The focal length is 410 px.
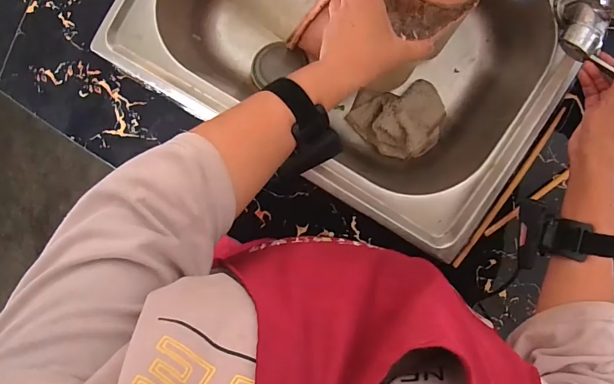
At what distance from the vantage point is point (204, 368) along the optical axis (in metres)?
0.168

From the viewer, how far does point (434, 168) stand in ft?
1.974

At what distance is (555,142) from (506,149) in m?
0.072

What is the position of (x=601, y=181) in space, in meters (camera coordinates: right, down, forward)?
(0.260, -0.017, 0.295)

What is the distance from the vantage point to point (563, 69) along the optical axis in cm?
39.6

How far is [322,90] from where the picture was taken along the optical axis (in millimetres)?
336

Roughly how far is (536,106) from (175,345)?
0.441 metres

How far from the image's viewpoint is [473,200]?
0.433 metres

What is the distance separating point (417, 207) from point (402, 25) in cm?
20.4

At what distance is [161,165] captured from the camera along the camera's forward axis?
26.1 cm

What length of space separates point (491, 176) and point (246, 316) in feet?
1.117

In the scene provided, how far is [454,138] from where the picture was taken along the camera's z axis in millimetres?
587

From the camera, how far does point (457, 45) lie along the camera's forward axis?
0.580 m

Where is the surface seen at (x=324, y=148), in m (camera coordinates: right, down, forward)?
(0.016, -0.041, 0.386)

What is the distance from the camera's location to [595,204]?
297 millimetres

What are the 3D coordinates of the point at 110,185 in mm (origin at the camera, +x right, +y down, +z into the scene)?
(-131, -7, 248)
